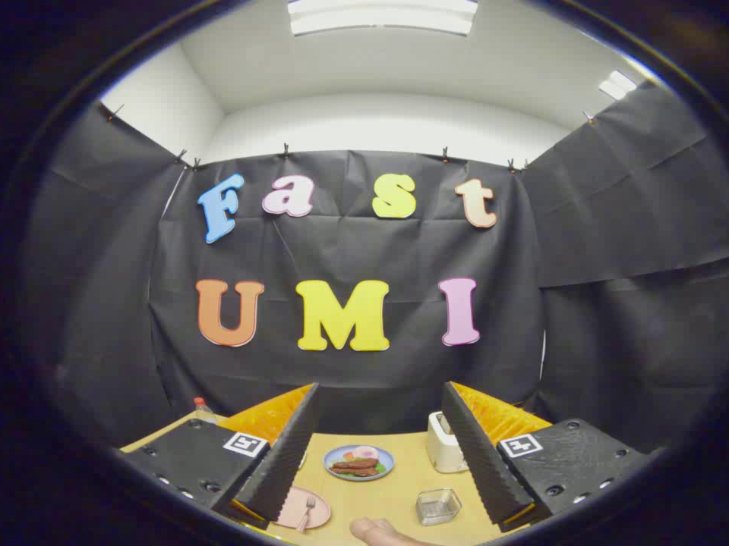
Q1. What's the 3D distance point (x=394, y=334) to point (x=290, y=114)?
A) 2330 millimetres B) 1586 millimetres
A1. B)

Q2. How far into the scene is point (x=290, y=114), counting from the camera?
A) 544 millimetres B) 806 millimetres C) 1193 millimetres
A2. C)

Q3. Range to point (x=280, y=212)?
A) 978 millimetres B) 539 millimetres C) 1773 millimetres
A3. A)

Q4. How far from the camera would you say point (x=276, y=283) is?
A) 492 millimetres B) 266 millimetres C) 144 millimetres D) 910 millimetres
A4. D)

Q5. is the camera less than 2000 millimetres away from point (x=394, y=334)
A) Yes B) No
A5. A)

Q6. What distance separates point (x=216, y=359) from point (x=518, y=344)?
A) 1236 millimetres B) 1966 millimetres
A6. A)

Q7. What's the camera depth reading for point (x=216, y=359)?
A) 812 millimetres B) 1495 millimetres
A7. A)

